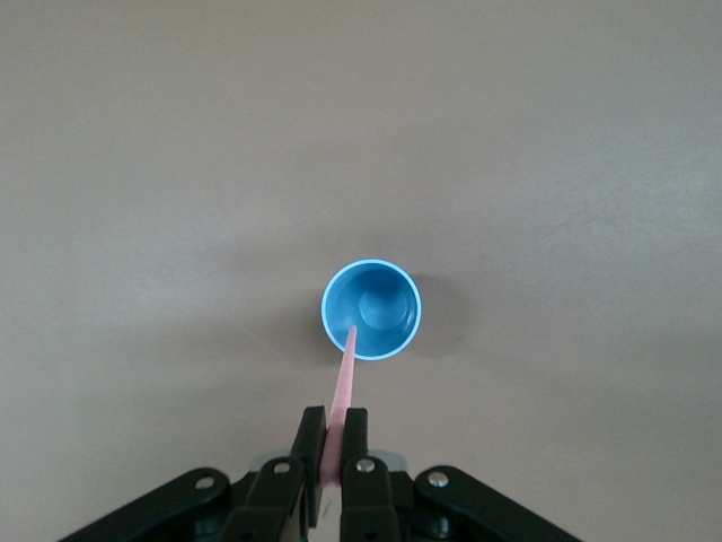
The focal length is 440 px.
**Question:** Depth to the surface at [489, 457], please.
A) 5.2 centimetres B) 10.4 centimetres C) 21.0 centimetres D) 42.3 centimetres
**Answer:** D)

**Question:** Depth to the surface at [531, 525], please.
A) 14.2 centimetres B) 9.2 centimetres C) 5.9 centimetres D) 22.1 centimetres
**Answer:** B)

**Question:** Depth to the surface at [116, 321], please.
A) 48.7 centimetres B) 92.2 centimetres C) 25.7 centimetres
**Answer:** A)

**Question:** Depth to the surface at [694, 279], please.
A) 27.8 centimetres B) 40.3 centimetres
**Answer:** B)

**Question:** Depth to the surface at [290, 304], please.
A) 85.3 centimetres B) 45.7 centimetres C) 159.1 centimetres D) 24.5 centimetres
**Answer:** B)

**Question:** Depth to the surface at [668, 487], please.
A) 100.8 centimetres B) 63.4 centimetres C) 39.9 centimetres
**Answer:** C)

